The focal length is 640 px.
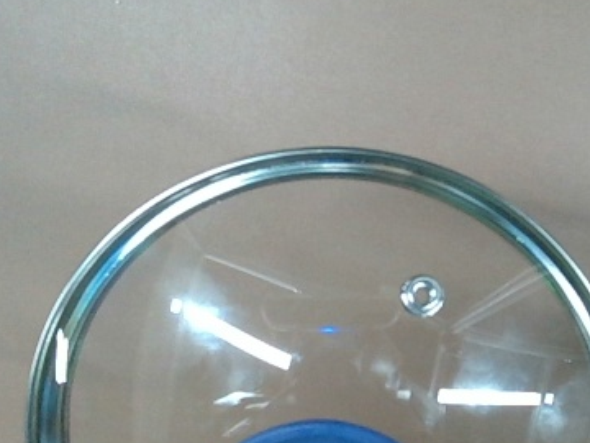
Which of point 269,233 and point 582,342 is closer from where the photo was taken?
point 582,342

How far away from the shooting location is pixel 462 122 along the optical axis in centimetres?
38.0

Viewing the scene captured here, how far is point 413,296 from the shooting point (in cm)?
37.8

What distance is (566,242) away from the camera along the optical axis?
0.381 metres

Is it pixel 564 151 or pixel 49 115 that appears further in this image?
pixel 49 115

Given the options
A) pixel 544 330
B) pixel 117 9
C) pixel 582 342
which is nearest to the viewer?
pixel 582 342

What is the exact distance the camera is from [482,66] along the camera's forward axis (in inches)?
14.69

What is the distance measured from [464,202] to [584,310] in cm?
4.7

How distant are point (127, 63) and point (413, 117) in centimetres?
17.4

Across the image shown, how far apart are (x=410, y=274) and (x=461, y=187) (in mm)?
216

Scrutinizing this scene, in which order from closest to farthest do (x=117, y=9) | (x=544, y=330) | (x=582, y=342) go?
(x=582, y=342) → (x=544, y=330) → (x=117, y=9)

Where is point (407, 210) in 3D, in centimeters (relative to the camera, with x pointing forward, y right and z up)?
(38.2, 6.8, 0.6)

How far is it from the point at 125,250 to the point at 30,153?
27.1cm

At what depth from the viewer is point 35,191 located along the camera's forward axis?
423 millimetres

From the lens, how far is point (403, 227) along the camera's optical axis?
0.383 meters

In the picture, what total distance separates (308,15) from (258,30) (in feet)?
0.101

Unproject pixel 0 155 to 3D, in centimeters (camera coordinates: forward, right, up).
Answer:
(42.2, -18.1, 4.0)

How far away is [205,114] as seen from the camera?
400 millimetres

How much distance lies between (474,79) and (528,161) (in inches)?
2.32

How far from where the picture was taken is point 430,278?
1.256 ft

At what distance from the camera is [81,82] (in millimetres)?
407

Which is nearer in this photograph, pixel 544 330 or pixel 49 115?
pixel 544 330

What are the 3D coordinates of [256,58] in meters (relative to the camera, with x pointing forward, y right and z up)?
(0.390, -0.021, 0.095)
